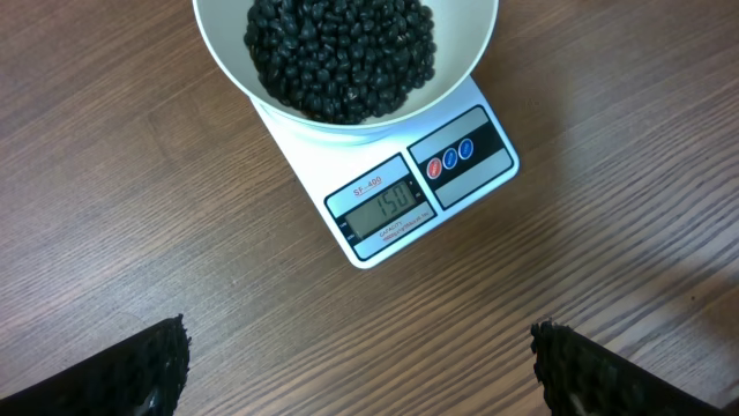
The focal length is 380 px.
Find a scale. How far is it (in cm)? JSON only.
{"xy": [390, 185], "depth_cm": 27.9}
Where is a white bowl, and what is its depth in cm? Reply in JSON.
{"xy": [463, 16], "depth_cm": 23.8}
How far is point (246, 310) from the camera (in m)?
0.286
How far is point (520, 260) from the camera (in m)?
0.301
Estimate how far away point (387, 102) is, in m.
0.252
